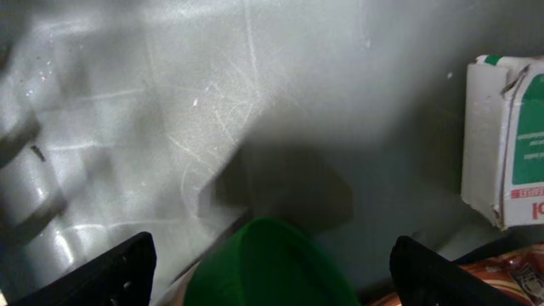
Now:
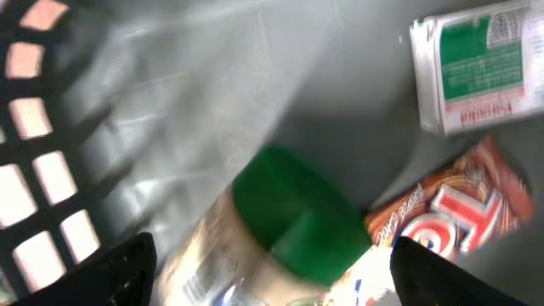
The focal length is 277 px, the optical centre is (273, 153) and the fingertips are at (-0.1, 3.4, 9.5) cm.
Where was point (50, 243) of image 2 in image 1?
out of view
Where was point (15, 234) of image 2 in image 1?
out of view
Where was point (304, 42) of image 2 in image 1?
[310, 64]
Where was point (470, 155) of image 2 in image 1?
[525, 255]
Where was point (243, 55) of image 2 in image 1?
[221, 72]
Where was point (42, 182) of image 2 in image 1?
out of view
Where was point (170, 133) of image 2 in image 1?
[117, 168]
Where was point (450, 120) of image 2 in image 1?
[516, 211]
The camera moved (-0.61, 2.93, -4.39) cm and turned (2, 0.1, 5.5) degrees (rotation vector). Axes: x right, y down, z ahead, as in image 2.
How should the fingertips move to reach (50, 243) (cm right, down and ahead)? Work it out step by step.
In image 1: out of view, so can't triangulate
Depth by eye ~ 14.0 cm
Right of the camera = (x - centre x) * depth / focal length = (50 - 273) * 14.0 / 277 = -11.3 cm
Down from the camera = (y - centre y) * depth / focal length = (243 - 153) * 14.0 / 277 = 4.5 cm
From the fingertips = (right, down, depth) - fingertips = (-11.3, 4.5, 14.0) - (-0.1, 3.4, 9.5) = (-11.2, 1.1, 4.5) cm
Between the fingers? no
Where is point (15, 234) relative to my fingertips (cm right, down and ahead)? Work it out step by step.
In image 1: out of view, so can't triangulate
Depth by eye ~ 12.6 cm
Right of the camera ~ -11.9 cm
Down from the camera ~ 3.7 cm
From the fingertips = (right, down, depth) - fingertips = (-11.9, 3.7, 12.6) - (-0.1, 3.4, 9.5) = (-11.8, 0.3, 3.1) cm
Between the fingers? no
